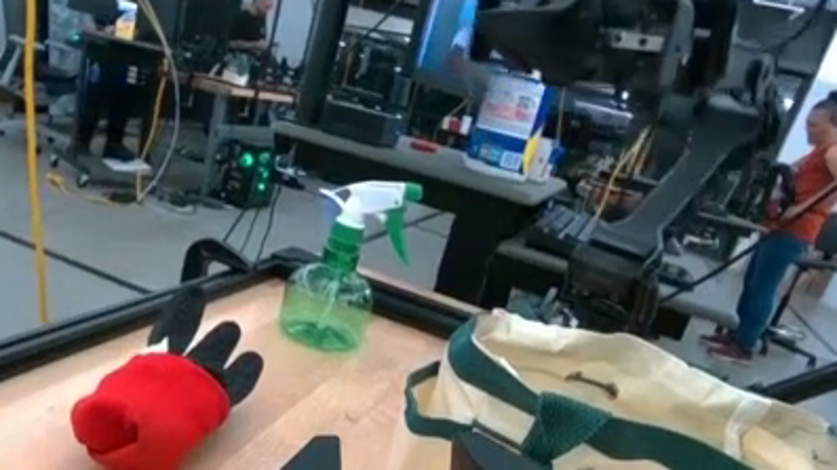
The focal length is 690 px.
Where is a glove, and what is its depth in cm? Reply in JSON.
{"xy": [161, 403], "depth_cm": 38.0}
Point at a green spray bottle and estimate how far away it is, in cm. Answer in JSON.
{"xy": [329, 296], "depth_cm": 64.0}
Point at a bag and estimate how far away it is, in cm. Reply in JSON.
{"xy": [709, 460], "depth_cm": 24.9}
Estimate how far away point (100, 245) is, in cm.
358.1
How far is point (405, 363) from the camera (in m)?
0.67
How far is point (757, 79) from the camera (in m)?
0.70
